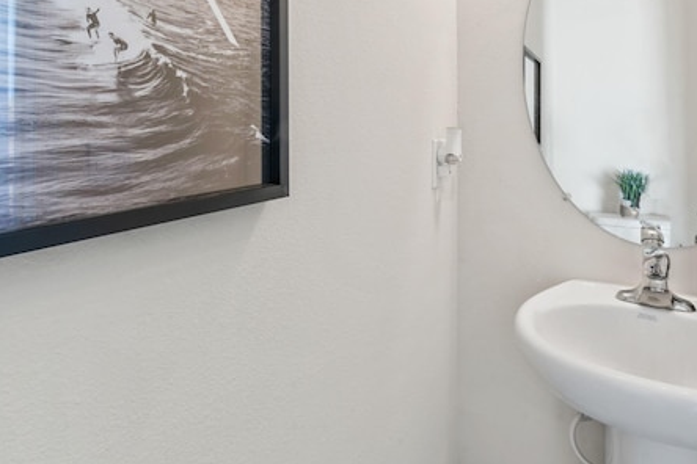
Prompt: What's the z-distance of the oval mirror seen at column 677, row 47 from the camera? Answer in a sentence.
Response: The oval mirror seen at column 677, row 47 is at a depth of 124.2 centimetres.

Prompt: Can you tell how far the chrome faucet seen at column 655, row 275 is from the camera? Answer in a sentence.
Response: The range from the camera to the chrome faucet seen at column 655, row 275 is 117.7 centimetres.

Prompt: What's the length of the vector from the oval mirror seen at column 677, row 47 to the chrome faucet seen at column 655, row 275? Answer in a sentence.
Response: The oval mirror seen at column 677, row 47 and the chrome faucet seen at column 655, row 275 are 45.3 centimetres apart.

Prompt: Give the depth of pixel column 650, row 364 relative to the camera. Answer in a sentence.
Response: The distance between the lens and pixel column 650, row 364 is 114.2 centimetres.

Prompt: ok so pixel column 167, row 344 and pixel column 682, row 315, which one is further away from the camera in this shot
Answer in a sentence.
Response: Of pixel column 167, row 344 and pixel column 682, row 315, the camera is farther from pixel column 682, row 315.

